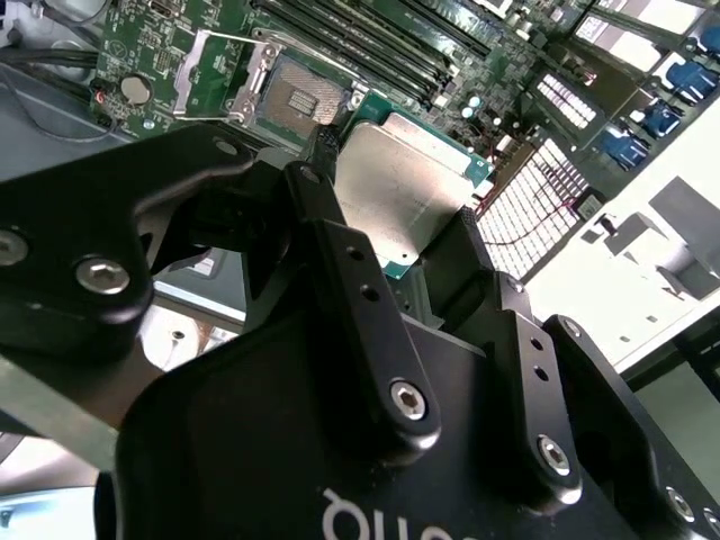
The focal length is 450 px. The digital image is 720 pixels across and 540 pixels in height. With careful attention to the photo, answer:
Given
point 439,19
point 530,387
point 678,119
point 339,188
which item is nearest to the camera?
point 530,387

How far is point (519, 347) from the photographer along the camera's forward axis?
3.79 inches

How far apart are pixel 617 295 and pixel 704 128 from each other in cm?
33.9

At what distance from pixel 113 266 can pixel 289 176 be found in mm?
53

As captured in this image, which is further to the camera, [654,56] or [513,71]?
[513,71]

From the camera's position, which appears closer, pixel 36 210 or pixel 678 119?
pixel 36 210

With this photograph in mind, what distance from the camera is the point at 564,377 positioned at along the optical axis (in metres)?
0.117

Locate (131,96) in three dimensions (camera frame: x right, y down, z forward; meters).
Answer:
(-0.170, -0.129, 0.331)

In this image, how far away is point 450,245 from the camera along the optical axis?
14.9cm

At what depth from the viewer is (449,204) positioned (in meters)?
0.148

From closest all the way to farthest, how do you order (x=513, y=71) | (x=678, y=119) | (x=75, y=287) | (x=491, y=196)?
(x=75, y=287) < (x=678, y=119) < (x=513, y=71) < (x=491, y=196)

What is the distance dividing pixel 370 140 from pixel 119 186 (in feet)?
0.245

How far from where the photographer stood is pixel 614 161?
244 millimetres

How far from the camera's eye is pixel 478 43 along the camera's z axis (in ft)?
1.022

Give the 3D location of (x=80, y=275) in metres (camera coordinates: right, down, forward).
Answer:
(-0.039, 0.001, 0.062)

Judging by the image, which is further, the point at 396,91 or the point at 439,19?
the point at 396,91

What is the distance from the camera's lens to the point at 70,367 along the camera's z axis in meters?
0.062

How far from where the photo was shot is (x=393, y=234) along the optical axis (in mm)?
155

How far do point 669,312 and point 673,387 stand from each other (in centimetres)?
158.9

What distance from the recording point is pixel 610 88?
0.248 m

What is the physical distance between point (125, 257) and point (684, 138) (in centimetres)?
23.6

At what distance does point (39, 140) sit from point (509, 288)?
0.330 metres

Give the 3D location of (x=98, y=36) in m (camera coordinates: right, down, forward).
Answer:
(-0.190, -0.170, 0.323)
